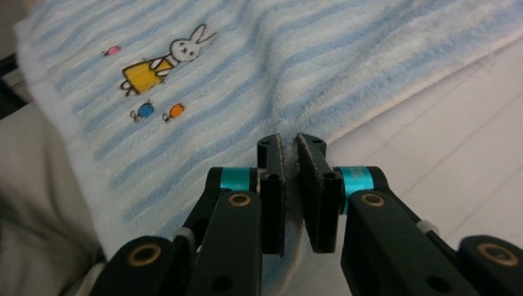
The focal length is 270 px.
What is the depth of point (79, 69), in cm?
14.8
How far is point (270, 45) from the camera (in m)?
0.129
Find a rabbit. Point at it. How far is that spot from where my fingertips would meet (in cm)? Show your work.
Where the fingertips would meet: at (282, 163), depth ≈ 11.2 cm
Rabbit: at (146, 74), depth ≈ 13.8 cm
Forward = object depth - fingertip depth = 13.8 - 11.2 = 2.6 cm
Right of the fingertips ≈ -6.8 cm
Down from the fingertips ≈ -4.4 cm
Straight-line distance = √(forward² + right² + down²) = √(2.6² + (-6.8)² + (-4.4)²) = 8.5 cm
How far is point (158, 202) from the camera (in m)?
0.100
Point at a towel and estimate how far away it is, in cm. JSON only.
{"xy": [168, 80], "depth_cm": 13.2}
